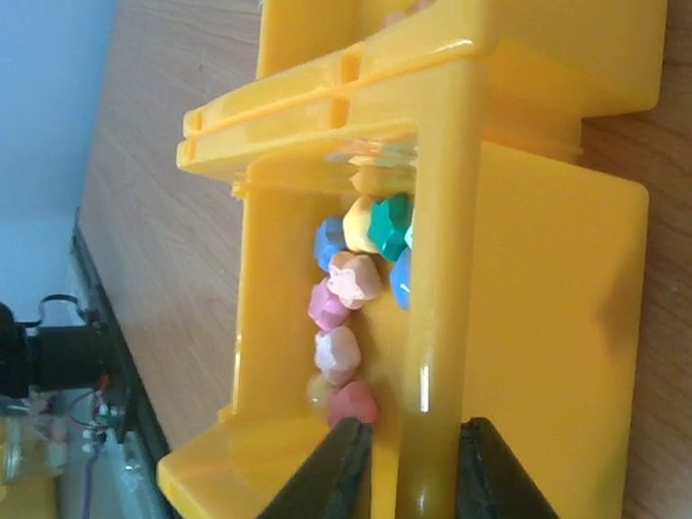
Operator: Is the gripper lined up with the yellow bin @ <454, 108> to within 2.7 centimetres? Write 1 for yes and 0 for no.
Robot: 0
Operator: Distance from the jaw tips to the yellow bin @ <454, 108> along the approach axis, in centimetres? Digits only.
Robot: 1.3
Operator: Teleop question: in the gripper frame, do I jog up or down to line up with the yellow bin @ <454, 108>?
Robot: up
